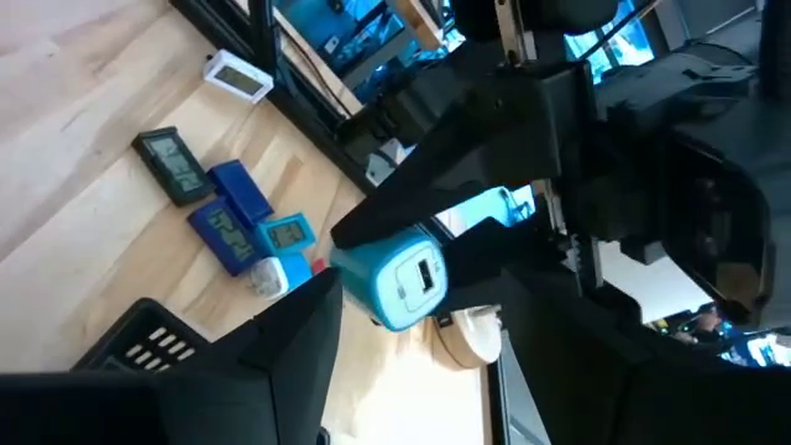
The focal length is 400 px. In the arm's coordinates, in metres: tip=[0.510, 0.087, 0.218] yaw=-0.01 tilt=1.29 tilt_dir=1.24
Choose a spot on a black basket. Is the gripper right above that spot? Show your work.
Black basket: pixel (150, 340)
Spot straight below the gripper: below the picture
Offset right in the picture ≈ -0.012 m
Offset up in the picture ≈ 0.051 m
Picture right, in the arm's axes = (cos(yaw), sin(yaw)) = (cos(-0.01), sin(-0.01)) = (1.000, -0.010)
Picture up, in the arm's axes = (-sin(yaw), cos(yaw)) = (0.010, 1.000)
Move = offset right · picture right + offset up · picture up = -0.012 · (1.000, -0.010) + 0.051 · (0.010, 1.000) = (-0.011, 0.051) m
Target = tip + move = (0.510, 0.087) + (-0.011, 0.051) = (0.499, 0.138) m
Distance to move = √((-0.011)² + 0.051²) = 0.052 m
Lined up (within 0.02 m)? 0.052 ≥ 0.02, so no
